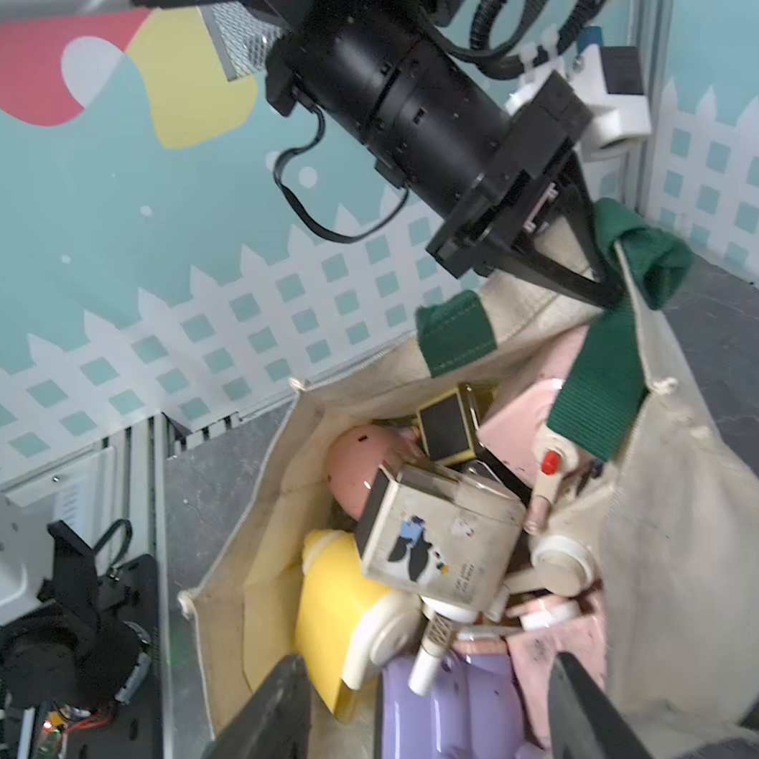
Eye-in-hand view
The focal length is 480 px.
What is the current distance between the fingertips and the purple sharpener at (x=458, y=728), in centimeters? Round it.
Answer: 17 cm
